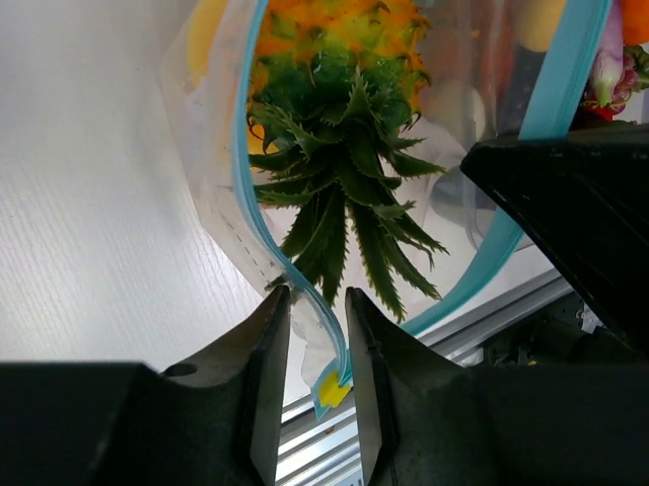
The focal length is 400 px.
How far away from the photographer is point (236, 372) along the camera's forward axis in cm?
7.0

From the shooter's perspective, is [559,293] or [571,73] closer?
[571,73]

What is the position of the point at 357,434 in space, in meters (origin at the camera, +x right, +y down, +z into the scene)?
(0.035, 0.209, 0.436)

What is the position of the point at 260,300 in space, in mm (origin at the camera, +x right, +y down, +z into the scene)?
(-58, 47, 345)

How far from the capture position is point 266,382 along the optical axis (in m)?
0.08

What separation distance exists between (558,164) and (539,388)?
112 mm

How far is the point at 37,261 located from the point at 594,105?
496 mm

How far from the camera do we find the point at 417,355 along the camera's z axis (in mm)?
83

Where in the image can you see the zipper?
(243,152)

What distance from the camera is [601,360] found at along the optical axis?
0.45 meters

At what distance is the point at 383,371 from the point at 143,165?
0.852 feet

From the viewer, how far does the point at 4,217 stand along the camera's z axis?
248 millimetres

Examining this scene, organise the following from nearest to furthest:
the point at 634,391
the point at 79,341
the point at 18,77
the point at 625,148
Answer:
the point at 634,391 < the point at 625,148 < the point at 18,77 < the point at 79,341

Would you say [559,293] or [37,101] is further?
[559,293]

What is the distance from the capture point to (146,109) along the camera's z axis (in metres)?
0.27

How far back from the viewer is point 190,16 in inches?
10.61

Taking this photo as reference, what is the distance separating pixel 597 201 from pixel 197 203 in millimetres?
257

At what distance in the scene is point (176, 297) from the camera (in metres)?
0.31
